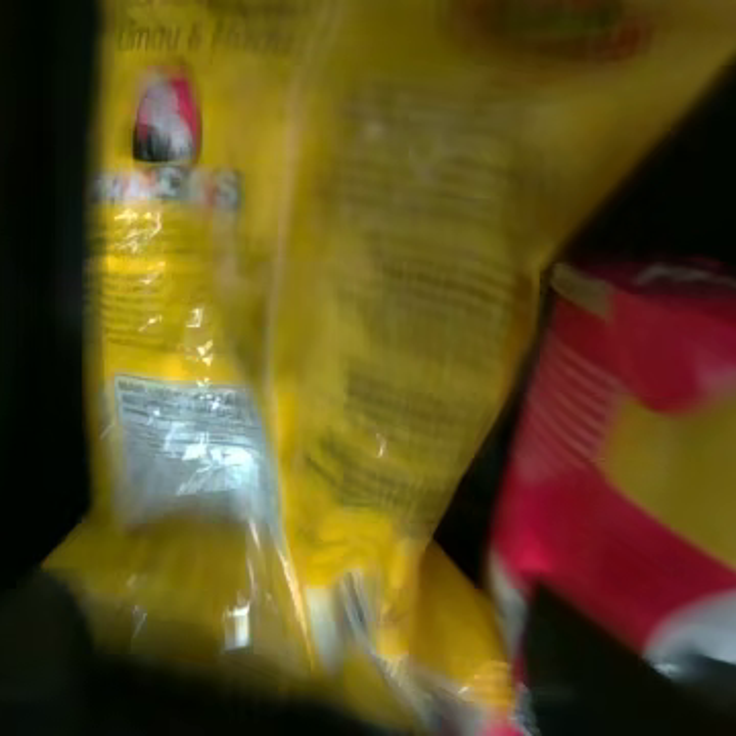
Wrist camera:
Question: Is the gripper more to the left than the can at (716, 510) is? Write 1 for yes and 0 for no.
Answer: 1

